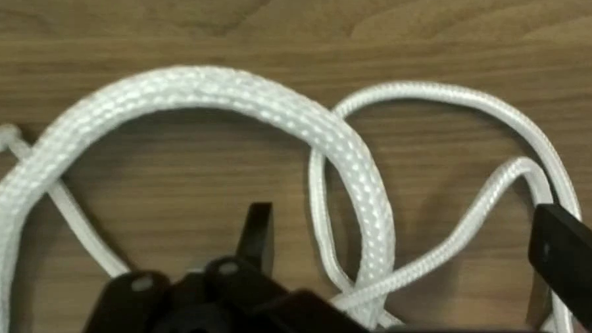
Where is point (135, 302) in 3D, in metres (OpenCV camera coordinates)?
(-0.033, 0.028, 0.102)

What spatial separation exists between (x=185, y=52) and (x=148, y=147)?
4.1 centimetres

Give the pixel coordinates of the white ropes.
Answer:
(206, 87)

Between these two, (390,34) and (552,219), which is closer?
(552,219)

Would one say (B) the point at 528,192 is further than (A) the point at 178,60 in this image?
Yes

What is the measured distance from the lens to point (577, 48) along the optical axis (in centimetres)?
16.7

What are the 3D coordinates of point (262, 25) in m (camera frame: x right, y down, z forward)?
(-0.012, -0.049, 0.166)

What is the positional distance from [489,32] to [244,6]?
85 mm

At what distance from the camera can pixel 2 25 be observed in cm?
16.8

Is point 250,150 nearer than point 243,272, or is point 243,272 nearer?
point 243,272

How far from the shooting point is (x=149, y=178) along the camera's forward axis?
19.2cm

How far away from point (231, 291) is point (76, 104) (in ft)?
0.320

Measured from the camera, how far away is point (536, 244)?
156mm

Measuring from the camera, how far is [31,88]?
0.579ft

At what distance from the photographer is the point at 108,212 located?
0.651ft

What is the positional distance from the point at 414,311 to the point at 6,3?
19.9cm

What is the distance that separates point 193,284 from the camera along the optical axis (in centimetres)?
11.7

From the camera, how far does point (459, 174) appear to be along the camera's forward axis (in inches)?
7.43
